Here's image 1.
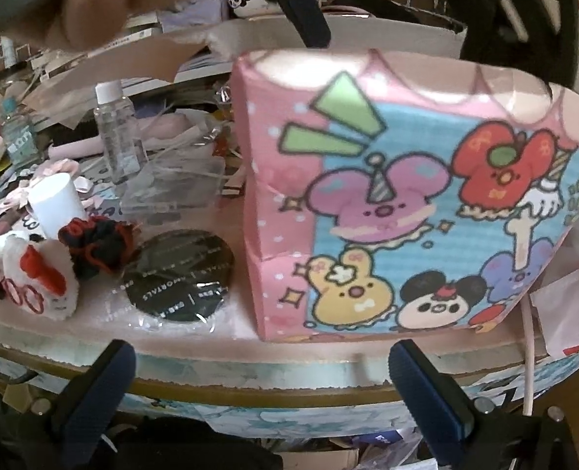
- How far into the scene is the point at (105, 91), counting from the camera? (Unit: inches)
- 7.7 inches
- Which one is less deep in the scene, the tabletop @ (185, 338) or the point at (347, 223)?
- the point at (347, 223)
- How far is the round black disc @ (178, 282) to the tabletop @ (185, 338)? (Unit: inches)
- 1.2 inches
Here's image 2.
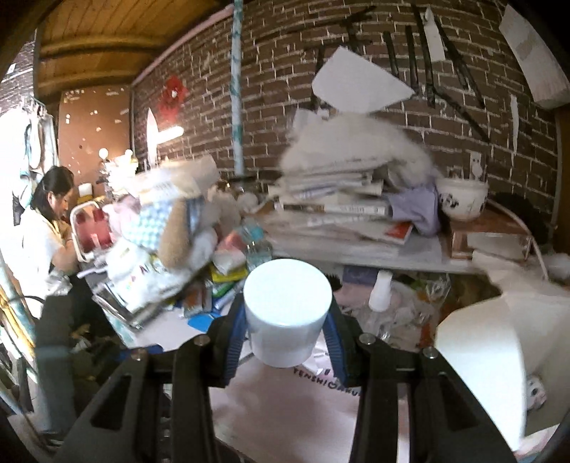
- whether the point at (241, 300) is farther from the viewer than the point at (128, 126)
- nope
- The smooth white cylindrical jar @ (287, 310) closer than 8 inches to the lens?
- yep
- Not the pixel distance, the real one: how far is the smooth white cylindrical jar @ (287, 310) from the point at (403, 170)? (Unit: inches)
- 17.9 inches
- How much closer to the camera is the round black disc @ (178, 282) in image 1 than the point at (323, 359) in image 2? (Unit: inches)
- 3.7 inches
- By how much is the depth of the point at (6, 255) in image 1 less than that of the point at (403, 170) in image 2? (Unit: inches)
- 11.4 inches
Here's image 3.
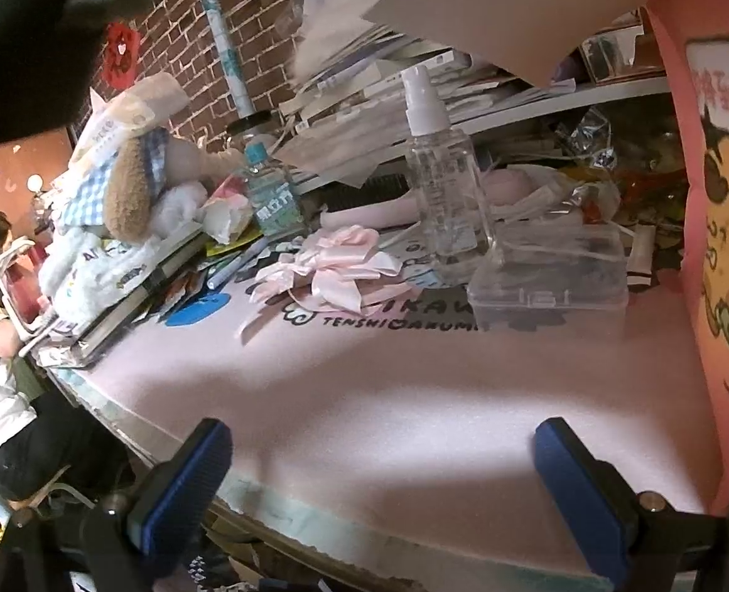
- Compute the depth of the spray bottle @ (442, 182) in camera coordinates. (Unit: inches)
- 8.1 inches
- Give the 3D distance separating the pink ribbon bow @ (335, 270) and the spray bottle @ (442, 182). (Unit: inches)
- 3.5 inches
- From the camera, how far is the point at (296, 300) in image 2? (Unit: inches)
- 3.7 inches
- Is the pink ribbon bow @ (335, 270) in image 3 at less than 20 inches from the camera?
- yep
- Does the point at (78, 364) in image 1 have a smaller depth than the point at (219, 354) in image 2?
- nope
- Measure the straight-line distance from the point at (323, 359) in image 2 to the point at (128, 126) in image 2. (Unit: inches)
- 73.5 inches
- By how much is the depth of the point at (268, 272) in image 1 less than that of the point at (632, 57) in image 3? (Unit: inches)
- 3.9 inches
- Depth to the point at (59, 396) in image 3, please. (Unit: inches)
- 31.6 inches
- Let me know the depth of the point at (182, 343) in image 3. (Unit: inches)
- 11.4 inches
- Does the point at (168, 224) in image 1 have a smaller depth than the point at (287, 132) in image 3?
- yep
